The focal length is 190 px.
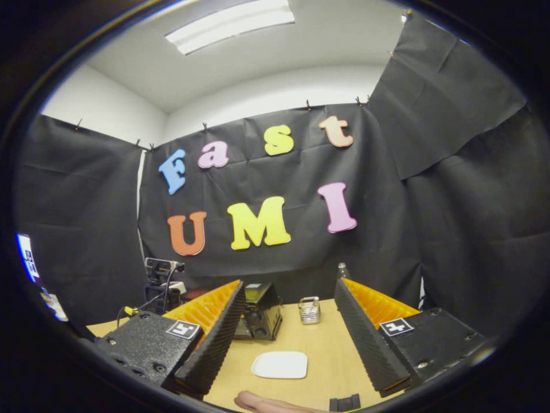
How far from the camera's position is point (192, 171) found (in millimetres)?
1344

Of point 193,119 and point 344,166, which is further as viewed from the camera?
point 193,119

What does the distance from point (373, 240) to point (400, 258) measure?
0.208 m

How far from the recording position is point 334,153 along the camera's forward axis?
1.130 metres

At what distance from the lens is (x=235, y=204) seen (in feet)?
3.861

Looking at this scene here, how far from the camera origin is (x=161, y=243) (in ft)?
3.844

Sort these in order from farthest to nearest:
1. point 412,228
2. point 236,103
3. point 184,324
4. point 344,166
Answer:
point 236,103, point 344,166, point 412,228, point 184,324

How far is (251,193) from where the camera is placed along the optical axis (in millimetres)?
1189

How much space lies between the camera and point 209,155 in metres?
1.336

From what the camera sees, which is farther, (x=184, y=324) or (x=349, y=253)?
(x=349, y=253)

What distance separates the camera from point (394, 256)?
819mm

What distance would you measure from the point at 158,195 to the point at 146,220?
0.259 metres

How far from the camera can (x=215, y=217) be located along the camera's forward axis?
1.171 meters

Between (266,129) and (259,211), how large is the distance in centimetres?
73.6

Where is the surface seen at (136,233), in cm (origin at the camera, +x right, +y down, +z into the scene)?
(-111.3, 22.9, 114.5)

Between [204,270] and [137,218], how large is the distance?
828 mm

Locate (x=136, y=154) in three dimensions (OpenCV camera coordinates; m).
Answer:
(-1.382, -0.584, 1.364)
